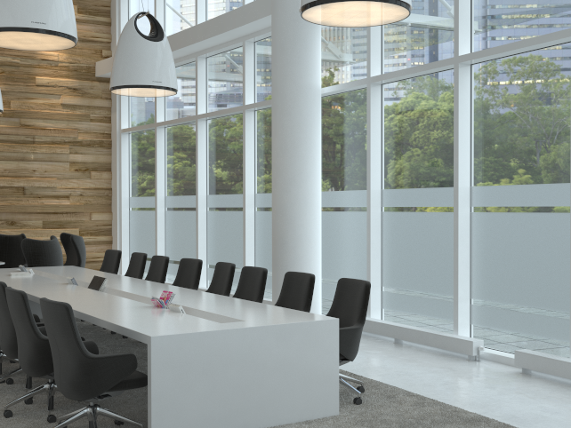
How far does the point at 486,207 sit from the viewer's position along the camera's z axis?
27.3 feet

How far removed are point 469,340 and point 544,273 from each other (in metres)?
1.05

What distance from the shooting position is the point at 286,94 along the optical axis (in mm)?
10189

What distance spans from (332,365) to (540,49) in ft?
12.8

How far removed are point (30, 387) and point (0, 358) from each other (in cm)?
72

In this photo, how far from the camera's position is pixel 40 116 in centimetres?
1578

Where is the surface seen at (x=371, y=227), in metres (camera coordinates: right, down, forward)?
(1.07, 0.17, 9.83)

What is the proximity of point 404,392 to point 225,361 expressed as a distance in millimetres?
1912

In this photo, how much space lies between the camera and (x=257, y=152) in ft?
41.0

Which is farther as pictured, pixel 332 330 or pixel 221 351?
pixel 332 330

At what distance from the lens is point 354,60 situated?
409 inches

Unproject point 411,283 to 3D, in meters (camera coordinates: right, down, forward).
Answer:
(1.51, 0.84, 9.40)

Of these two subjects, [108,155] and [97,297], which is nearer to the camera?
[97,297]

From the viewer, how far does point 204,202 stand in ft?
45.5

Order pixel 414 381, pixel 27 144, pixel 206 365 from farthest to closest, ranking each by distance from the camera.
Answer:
pixel 27 144 → pixel 414 381 → pixel 206 365

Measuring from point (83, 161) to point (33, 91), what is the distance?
1666 mm

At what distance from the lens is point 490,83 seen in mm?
8261

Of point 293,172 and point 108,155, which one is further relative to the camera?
point 108,155

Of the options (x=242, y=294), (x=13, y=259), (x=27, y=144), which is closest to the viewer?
(x=242, y=294)

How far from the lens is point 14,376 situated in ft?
24.0

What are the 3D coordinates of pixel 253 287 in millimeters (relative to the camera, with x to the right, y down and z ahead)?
(-324, 736, 7904)

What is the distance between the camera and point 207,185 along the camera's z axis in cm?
1387

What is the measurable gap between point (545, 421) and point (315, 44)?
6049 mm
